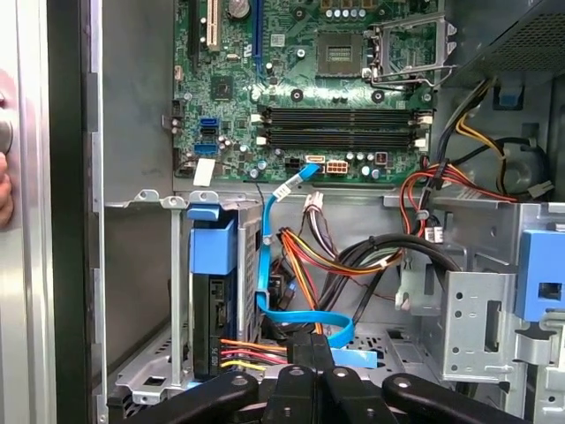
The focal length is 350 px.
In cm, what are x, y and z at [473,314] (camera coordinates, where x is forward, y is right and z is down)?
(18.6, 10.3, 5.3)

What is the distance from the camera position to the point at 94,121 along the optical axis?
0.629 feet

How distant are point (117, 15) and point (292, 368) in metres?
0.268

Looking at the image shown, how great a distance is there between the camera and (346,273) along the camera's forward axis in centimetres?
28.0

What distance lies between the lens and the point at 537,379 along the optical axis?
0.185 m

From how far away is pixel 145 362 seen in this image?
0.243 meters

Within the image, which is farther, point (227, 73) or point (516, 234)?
point (227, 73)

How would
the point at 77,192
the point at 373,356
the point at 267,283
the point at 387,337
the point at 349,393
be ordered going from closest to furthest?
1. the point at 349,393
2. the point at 373,356
3. the point at 77,192
4. the point at 267,283
5. the point at 387,337

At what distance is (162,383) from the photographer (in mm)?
222

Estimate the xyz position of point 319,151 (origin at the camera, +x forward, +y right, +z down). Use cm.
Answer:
(33.0, 3.5, -6.2)

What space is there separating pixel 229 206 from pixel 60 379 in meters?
0.138

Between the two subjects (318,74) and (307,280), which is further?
(318,74)

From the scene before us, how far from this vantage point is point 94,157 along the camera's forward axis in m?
0.194

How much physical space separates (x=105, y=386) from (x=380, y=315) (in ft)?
0.822

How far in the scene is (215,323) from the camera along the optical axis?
209 mm

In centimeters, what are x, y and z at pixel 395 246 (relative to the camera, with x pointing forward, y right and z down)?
(27.9, 9.0, 2.4)

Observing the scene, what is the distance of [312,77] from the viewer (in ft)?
1.068

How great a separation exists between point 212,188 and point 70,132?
0.163m

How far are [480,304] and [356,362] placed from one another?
7.9 centimetres

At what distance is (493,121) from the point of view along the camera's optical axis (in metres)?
0.322

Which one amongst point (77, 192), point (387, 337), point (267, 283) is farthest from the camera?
point (387, 337)

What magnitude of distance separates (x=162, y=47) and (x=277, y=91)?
4.43 inches
